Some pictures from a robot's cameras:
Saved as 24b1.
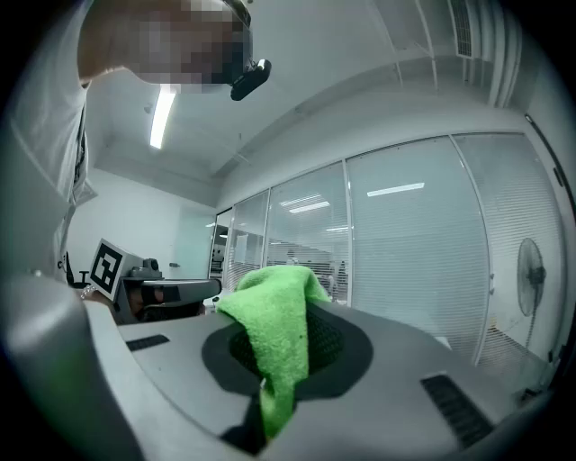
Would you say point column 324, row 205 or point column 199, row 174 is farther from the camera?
point column 199, row 174
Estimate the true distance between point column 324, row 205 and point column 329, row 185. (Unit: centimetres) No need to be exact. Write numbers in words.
twenty-two centimetres
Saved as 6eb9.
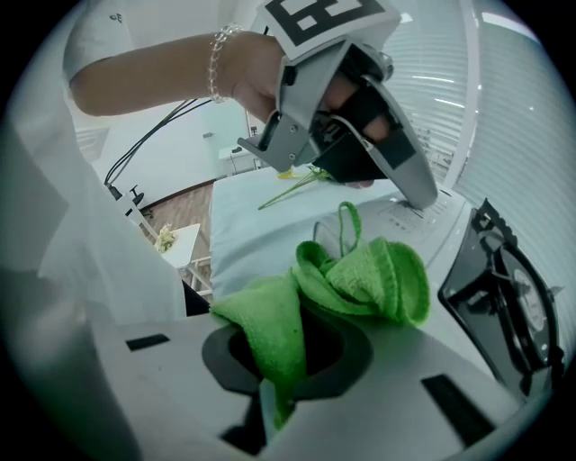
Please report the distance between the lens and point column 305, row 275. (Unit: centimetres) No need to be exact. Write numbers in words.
ten centimetres
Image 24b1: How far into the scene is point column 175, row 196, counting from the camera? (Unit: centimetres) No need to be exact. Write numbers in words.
two hundred forty-one centimetres
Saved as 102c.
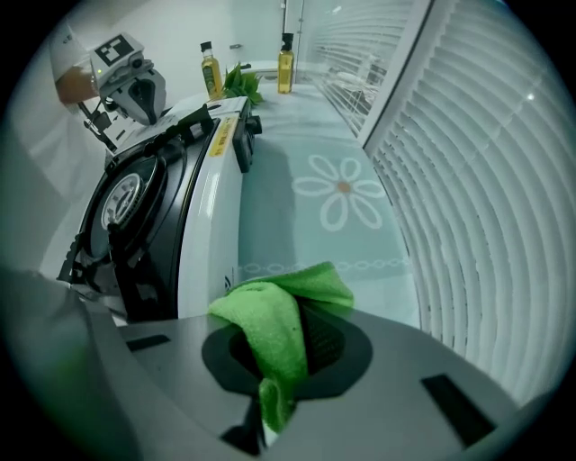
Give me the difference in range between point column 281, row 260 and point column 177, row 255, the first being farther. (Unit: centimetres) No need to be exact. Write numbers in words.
nine centimetres
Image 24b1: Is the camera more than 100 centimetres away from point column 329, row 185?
yes
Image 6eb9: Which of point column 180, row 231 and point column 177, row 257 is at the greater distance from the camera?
point column 180, row 231
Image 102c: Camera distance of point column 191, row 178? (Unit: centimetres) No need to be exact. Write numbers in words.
nine centimetres
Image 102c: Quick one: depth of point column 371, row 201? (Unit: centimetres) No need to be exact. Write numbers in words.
twenty centimetres
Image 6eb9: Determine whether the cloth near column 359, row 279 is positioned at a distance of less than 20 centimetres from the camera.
yes
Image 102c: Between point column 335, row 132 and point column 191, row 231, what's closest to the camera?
point column 191, row 231
